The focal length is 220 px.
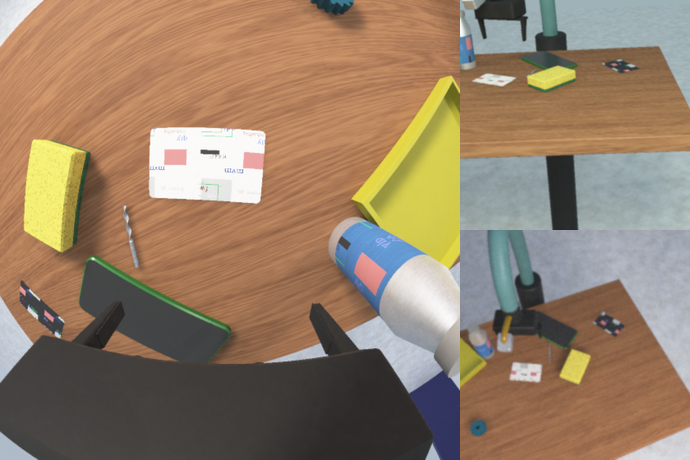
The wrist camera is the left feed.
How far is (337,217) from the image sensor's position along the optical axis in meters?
0.168

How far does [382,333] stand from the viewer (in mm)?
1170

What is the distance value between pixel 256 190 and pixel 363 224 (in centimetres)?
8.6

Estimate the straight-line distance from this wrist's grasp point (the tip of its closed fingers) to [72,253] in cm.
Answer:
16.7

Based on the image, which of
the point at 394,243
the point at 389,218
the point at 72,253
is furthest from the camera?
the point at 72,253

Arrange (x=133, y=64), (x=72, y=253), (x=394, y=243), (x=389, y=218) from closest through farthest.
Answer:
(x=394, y=243)
(x=133, y=64)
(x=389, y=218)
(x=72, y=253)

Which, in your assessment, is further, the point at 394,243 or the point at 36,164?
the point at 36,164

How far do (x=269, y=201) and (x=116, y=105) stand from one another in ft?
0.479

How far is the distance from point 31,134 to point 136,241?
0.167 m

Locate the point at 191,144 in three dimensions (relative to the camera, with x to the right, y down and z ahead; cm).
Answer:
(-2.8, -6.3, 15.4)

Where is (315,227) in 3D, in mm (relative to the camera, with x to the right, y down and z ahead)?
(69, -2, 171)

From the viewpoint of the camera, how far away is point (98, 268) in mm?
179

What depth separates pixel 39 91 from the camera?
135 millimetres

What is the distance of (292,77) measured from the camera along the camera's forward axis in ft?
0.448

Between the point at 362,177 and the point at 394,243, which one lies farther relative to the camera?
the point at 362,177

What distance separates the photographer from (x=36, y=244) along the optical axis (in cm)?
18.3

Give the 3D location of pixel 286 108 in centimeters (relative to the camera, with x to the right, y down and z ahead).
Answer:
(4.2, -9.0, 14.4)

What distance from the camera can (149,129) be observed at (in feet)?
0.495

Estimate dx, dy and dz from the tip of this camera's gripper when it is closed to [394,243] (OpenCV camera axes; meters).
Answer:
(0.107, -0.036, -0.003)

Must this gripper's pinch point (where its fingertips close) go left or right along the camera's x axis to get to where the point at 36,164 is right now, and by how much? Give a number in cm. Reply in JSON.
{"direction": "left", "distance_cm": 15.6}

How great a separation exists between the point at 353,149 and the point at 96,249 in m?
0.240

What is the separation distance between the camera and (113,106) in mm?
145

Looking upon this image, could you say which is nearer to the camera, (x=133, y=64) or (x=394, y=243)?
(x=394, y=243)

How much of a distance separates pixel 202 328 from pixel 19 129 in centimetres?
28.7

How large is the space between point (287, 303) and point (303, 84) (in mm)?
186

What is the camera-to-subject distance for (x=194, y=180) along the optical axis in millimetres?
162
